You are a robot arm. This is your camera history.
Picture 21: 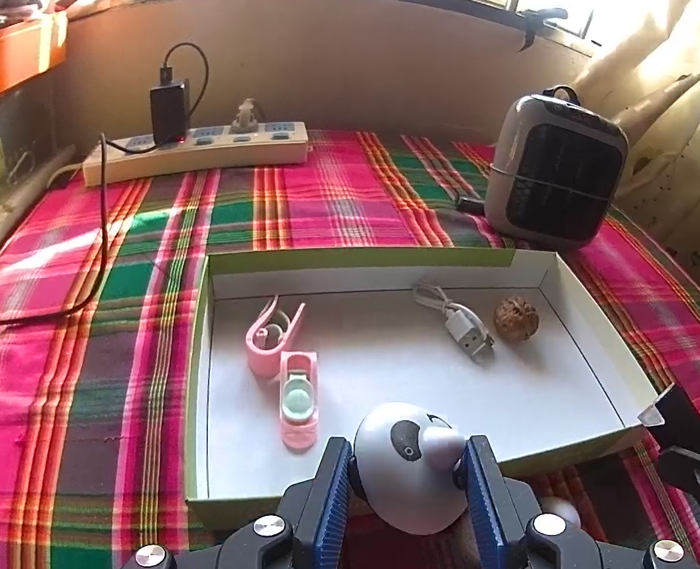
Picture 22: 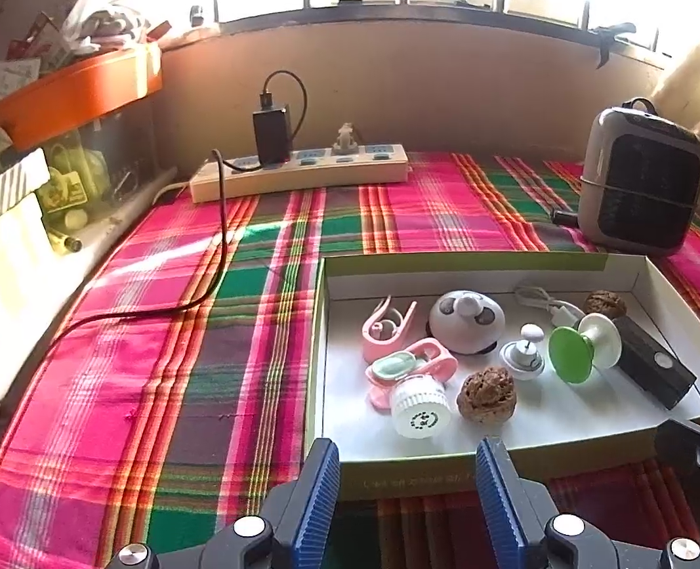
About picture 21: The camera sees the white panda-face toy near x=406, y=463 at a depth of 0.10 meters.
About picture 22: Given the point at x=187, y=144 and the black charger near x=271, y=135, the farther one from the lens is the point at x=187, y=144.
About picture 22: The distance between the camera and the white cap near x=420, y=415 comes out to 0.17 meters.
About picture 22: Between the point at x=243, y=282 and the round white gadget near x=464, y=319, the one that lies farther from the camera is the point at x=243, y=282.
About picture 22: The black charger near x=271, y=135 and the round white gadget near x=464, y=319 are 0.33 meters apart.
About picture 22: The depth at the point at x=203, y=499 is 0.16 meters.
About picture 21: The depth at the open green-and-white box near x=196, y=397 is 0.16 meters.
